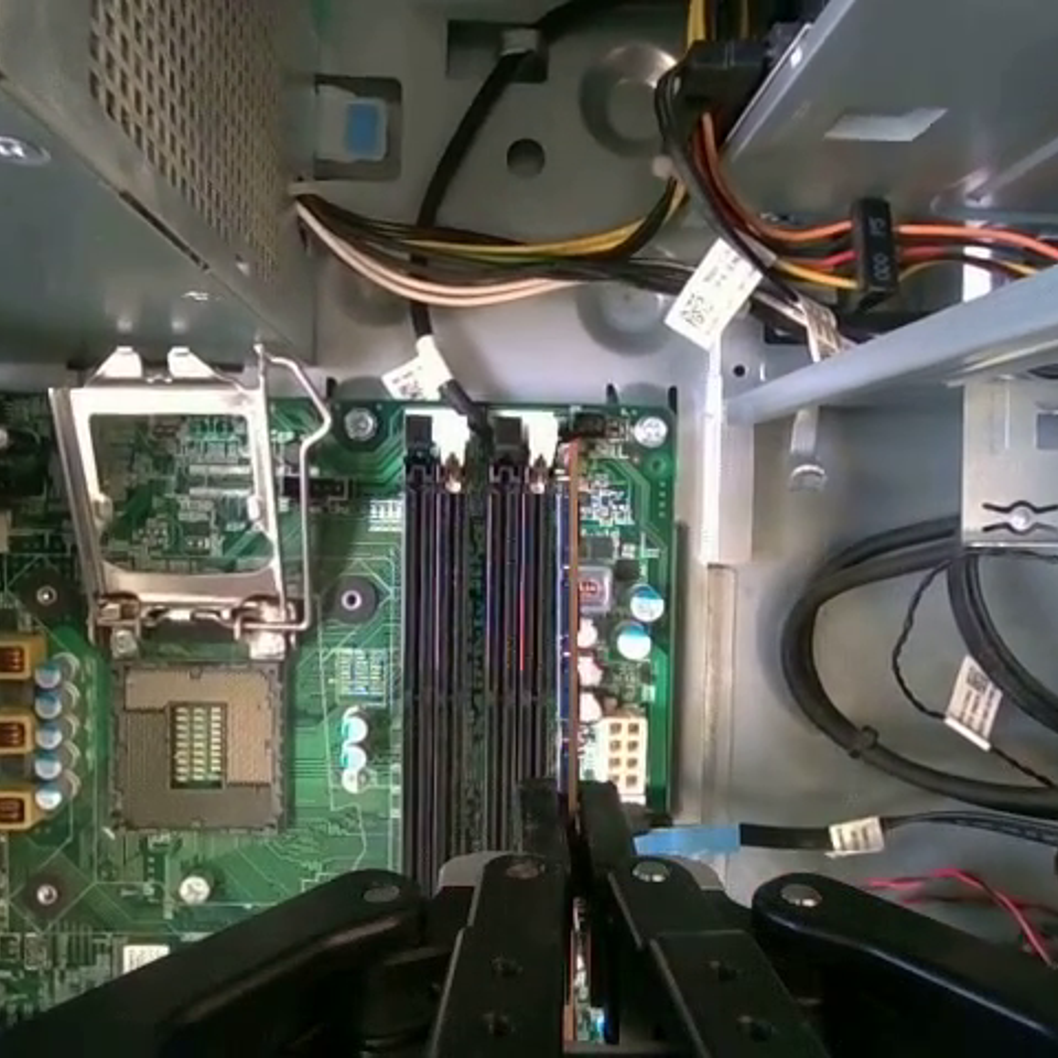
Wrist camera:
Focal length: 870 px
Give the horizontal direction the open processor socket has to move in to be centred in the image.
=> Right
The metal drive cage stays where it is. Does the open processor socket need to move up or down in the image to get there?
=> Up
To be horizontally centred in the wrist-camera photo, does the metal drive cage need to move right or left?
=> Left
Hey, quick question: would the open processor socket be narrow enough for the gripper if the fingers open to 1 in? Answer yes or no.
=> No
